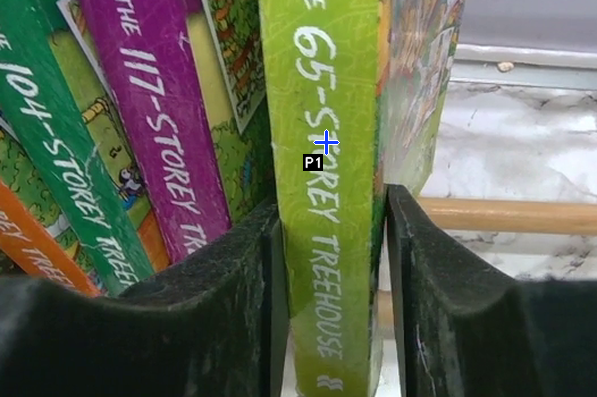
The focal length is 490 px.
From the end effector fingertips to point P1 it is 2 inches.
